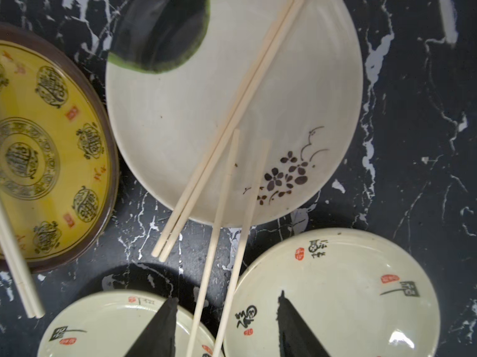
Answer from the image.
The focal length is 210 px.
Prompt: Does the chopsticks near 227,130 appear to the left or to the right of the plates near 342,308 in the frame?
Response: Left

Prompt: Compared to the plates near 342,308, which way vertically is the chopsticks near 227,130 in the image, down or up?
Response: Up

